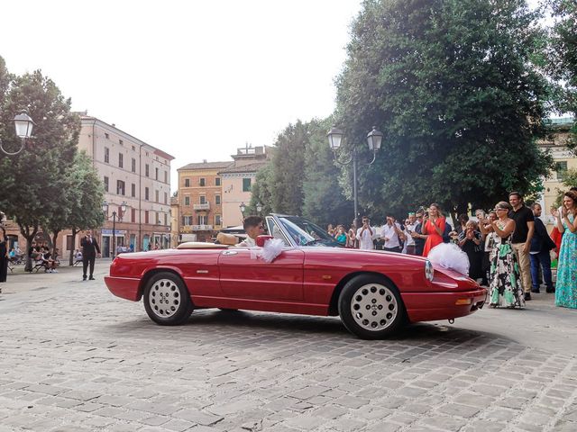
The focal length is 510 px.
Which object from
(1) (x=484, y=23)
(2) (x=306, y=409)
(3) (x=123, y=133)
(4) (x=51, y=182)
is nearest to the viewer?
(2) (x=306, y=409)

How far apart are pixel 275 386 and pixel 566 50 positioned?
1621 cm

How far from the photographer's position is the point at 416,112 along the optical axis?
18.5 m

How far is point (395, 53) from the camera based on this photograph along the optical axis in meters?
20.1

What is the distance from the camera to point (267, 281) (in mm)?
5949

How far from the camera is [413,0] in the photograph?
19.8 m

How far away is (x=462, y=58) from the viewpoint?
18844 mm

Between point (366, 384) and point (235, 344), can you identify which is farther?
point (235, 344)

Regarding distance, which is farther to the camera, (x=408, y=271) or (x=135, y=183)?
(x=135, y=183)

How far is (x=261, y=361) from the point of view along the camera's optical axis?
4602 mm

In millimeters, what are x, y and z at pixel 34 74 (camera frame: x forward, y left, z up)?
(25906, 12870, 7201)

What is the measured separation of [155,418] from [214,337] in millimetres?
2601

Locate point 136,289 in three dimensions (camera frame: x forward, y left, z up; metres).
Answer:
(6.78, 2.02, -0.98)

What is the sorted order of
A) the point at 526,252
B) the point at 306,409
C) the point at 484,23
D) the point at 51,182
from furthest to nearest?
1. the point at 51,182
2. the point at 484,23
3. the point at 526,252
4. the point at 306,409

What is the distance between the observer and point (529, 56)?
16.6m

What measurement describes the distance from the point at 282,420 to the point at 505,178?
18034mm

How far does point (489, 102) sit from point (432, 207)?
31.7 ft

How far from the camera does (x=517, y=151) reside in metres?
19.3

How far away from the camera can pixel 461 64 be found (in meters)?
18.4

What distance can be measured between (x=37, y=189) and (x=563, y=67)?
21672 millimetres

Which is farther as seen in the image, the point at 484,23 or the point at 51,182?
the point at 51,182

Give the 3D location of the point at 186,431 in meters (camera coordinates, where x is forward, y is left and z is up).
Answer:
(2.93, 0.59, -1.24)

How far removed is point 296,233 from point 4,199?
67.1ft
